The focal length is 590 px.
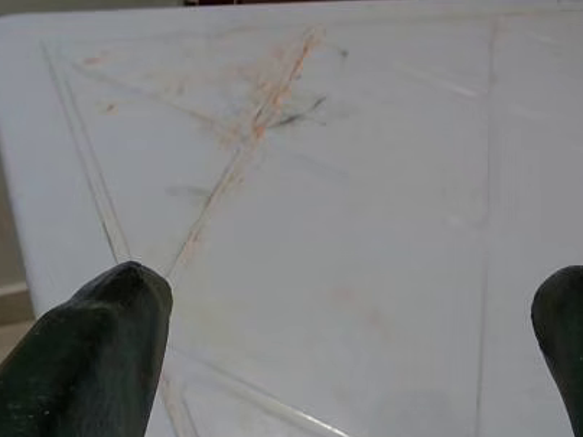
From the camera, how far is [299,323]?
195mm

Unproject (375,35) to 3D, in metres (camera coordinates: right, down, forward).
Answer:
(0.050, -0.109, 0.357)

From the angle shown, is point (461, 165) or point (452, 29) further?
point (452, 29)

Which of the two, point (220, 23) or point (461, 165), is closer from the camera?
point (461, 165)

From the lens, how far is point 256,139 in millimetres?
265

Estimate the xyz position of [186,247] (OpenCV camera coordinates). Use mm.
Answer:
(-38, 10, 212)

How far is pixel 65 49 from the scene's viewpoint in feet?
0.957

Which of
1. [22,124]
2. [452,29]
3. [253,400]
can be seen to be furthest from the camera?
[452,29]

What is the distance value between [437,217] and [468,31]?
191 millimetres

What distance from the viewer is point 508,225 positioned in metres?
0.250

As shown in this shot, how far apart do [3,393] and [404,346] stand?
0.498ft

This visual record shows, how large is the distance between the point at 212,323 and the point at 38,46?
0.182m

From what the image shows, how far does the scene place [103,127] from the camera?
0.254 metres

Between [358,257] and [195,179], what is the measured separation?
7.3 centimetres

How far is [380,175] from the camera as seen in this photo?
0.260 metres

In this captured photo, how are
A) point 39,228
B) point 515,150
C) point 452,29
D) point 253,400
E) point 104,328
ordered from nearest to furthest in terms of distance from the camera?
point 104,328, point 253,400, point 39,228, point 515,150, point 452,29

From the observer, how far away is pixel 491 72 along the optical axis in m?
0.348

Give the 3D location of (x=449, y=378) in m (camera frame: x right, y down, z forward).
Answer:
(0.052, 0.052, 0.187)

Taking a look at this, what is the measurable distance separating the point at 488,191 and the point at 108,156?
0.542 feet

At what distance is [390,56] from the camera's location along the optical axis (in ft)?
1.118

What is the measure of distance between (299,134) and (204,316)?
112 millimetres

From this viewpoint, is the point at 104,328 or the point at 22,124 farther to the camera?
the point at 22,124

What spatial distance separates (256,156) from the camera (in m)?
0.255
